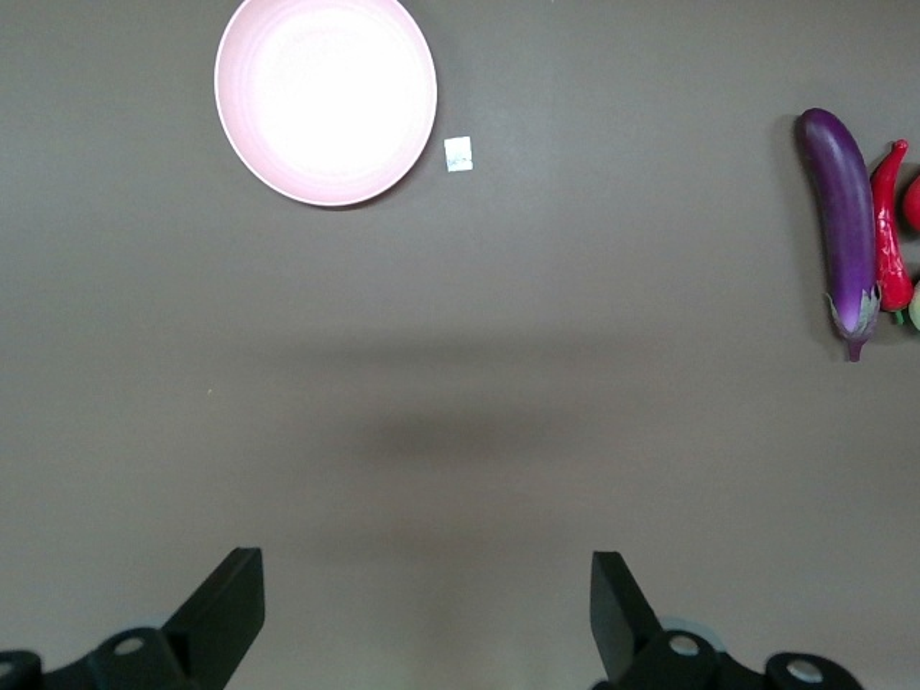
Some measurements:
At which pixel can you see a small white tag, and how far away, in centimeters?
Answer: column 457, row 153, 52.9 cm
